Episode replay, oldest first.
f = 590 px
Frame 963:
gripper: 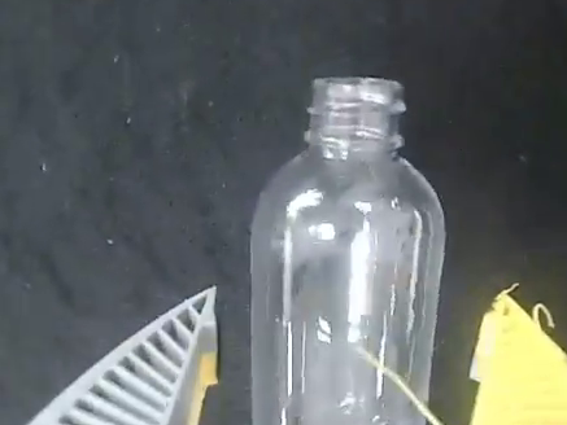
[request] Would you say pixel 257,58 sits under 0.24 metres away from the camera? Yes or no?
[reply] Yes
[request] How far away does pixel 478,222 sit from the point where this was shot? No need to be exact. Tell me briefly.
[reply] 0.14 metres or so.
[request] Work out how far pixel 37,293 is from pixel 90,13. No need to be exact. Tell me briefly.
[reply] Best guess: 0.08 metres.
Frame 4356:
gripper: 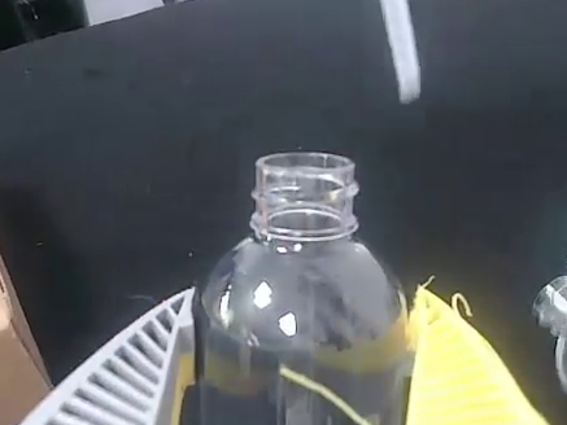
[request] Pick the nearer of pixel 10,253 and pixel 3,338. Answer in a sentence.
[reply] Pixel 3,338 is closest.
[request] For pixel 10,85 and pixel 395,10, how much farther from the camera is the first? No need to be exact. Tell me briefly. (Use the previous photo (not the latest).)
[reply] 0.02 metres, approximately.
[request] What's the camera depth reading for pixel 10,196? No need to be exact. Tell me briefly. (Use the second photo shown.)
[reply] Looks like 0.35 metres.
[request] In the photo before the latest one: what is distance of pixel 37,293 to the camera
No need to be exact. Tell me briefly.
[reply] Approximately 0.18 metres.
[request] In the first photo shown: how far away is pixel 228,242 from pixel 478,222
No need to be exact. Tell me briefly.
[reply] About 0.06 metres, straight-line.
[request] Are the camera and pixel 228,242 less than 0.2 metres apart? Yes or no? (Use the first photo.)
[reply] Yes
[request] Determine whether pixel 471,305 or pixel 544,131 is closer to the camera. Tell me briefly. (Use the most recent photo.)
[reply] Pixel 471,305, it seems.
